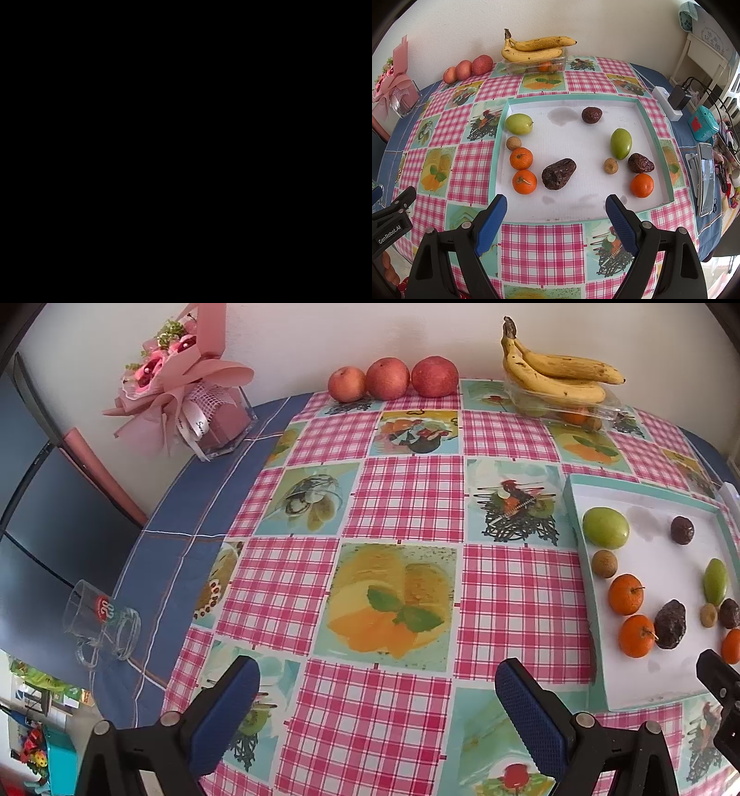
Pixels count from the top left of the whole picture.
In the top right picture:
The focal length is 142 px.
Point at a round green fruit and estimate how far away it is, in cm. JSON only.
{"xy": [518, 123], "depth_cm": 23.3}
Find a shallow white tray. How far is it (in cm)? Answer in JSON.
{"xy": [594, 142], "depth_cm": 24.9}
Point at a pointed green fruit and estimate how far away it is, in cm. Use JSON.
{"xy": [621, 143], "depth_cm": 21.3}
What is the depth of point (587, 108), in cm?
25.1
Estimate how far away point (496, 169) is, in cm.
21.2
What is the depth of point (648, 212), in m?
0.19
